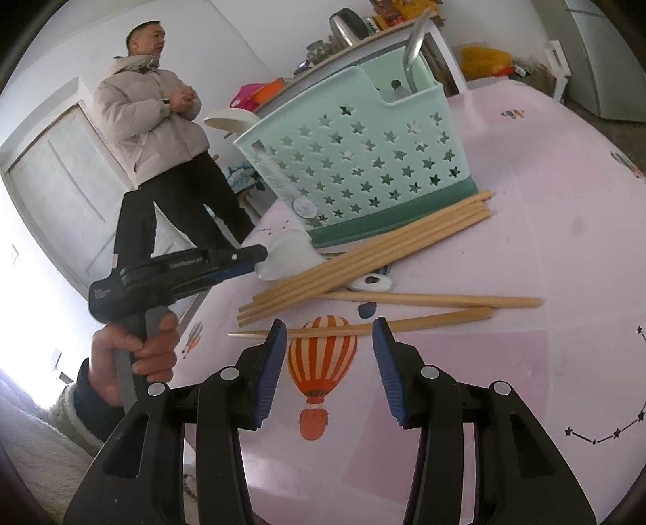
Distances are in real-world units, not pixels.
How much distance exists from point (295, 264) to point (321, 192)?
7.4 centimetres

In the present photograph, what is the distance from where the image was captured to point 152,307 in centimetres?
15.0

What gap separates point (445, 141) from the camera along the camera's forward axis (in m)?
0.15

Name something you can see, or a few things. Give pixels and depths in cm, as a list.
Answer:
- chopsticks [363, 263]: 18.8 cm

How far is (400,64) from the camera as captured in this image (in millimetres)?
154

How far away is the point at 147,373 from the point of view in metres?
0.15

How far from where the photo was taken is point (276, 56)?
1.58 metres

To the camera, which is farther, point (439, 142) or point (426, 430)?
point (439, 142)

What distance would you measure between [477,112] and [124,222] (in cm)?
48.7

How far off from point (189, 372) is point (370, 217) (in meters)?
0.25

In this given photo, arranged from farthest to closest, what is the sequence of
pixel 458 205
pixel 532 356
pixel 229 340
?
pixel 229 340, pixel 458 205, pixel 532 356

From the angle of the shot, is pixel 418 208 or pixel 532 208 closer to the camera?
pixel 532 208

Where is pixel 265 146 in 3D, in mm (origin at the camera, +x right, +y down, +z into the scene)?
(-53, -97, 182)

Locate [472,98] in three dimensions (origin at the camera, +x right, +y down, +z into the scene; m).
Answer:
(0.289, -0.339, 0.358)

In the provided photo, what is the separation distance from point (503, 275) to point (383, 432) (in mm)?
113

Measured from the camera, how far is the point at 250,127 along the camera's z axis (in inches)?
6.80

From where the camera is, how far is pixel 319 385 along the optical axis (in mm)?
146

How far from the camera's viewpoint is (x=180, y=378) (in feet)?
0.76
